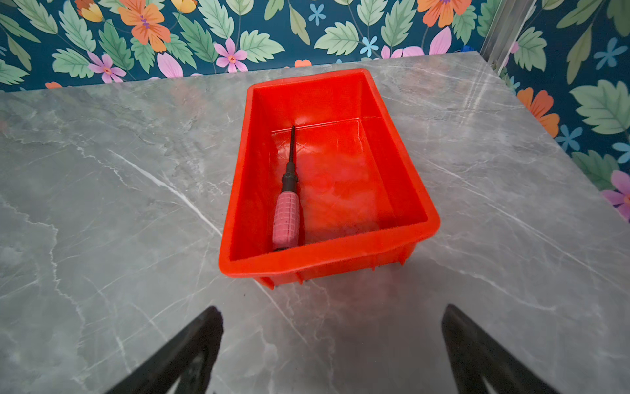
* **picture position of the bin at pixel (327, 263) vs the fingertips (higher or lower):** higher
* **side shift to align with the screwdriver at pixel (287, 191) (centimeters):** left: 2.9
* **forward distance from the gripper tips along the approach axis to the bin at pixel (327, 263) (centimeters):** 3.4
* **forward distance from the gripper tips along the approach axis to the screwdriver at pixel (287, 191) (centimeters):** 11.7
